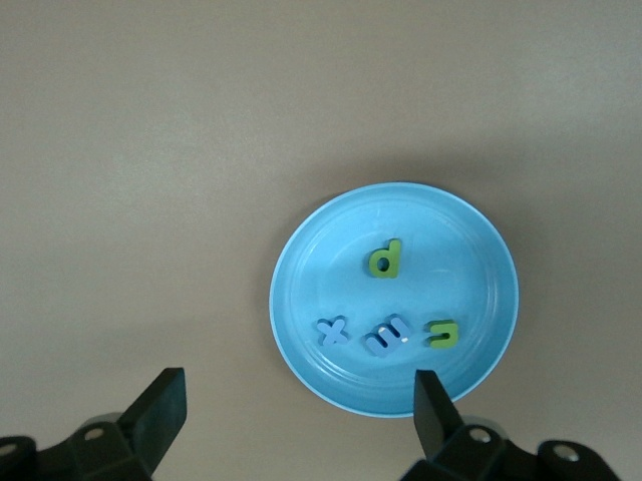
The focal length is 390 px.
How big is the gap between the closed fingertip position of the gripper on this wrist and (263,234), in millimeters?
184

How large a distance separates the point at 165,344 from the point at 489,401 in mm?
301

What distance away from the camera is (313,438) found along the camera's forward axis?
367 mm

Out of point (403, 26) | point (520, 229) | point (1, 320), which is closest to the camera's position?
point (403, 26)

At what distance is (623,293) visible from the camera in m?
0.332

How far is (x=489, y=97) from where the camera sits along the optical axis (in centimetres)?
30.4

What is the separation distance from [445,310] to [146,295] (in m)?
0.262

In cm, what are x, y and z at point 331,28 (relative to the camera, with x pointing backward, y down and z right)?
(-29.6, -16.6, 0.6)

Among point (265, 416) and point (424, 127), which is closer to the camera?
point (424, 127)

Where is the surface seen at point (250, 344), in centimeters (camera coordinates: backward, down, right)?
(-34.9, 8.9, -6.6)

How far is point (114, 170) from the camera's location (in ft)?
1.054

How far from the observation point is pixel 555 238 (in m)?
0.325

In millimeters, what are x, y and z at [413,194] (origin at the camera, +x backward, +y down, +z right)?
(-303, -39, 70)

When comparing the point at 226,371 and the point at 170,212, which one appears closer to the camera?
the point at 170,212

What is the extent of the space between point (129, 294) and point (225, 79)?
0.660 ft

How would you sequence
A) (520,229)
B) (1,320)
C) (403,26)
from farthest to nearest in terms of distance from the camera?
(1,320)
(520,229)
(403,26)

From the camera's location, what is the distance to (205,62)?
0.303 metres

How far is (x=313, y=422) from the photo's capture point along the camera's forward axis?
0.364 m

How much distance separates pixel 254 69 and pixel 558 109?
0.793ft

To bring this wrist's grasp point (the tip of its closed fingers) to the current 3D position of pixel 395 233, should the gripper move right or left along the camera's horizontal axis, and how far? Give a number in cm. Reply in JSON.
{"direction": "right", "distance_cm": 7.0}

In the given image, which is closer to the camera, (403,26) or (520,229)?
(403,26)

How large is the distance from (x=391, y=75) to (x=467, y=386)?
261 mm

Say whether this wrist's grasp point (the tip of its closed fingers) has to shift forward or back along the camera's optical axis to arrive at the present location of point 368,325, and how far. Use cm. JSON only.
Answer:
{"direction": "forward", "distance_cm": 17.5}

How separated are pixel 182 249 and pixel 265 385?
0.145m

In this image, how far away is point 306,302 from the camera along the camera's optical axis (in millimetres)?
334

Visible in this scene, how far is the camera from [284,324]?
328mm

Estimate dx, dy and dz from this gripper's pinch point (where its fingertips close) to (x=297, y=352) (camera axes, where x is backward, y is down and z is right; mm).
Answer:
(-171, 30, -13)
